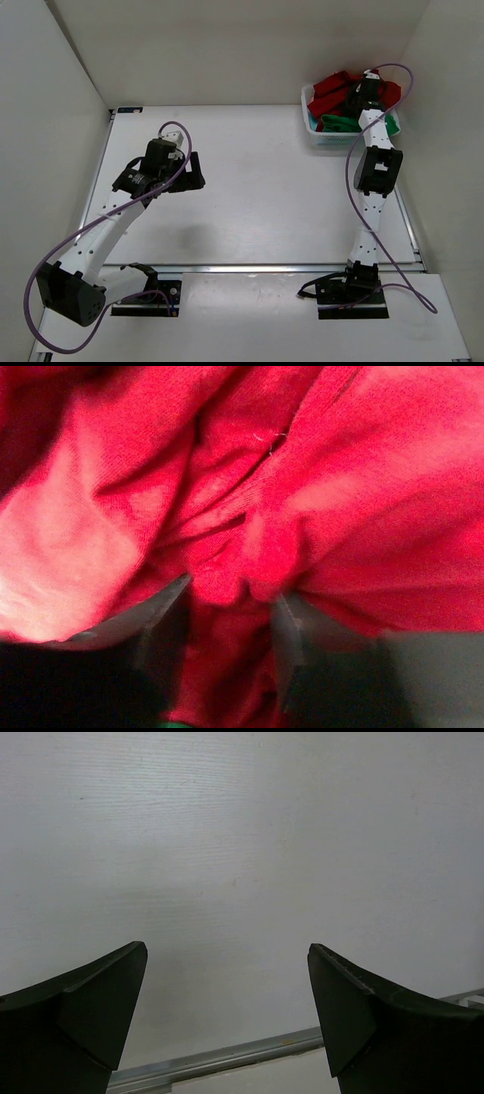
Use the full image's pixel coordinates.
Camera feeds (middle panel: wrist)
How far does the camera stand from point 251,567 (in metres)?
0.108

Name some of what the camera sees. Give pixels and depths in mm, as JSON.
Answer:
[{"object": "dark red soft cloth t-shirt", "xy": [305, 498], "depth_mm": 97}]

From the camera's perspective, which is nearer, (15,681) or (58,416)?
(15,681)

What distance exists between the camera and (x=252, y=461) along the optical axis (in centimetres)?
10.6

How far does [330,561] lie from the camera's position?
10.7cm

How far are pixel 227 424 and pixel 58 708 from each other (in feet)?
0.290

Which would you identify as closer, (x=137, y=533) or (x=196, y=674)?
(x=137, y=533)

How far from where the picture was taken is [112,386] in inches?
3.68

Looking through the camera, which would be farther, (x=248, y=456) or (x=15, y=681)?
(x=248, y=456)

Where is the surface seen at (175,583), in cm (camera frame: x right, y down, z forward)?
(-2.8, 1.5, 12.9)

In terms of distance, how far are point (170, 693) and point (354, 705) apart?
0.076 metres

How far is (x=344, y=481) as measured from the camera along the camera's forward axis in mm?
91

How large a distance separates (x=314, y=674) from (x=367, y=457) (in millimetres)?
62

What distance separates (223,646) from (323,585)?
0.052 m

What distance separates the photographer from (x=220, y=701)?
13.6 cm

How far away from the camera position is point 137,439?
97mm

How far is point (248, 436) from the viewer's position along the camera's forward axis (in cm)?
10.2

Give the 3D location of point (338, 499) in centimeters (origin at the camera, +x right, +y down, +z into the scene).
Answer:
(2.9, -1.4, 9.3)
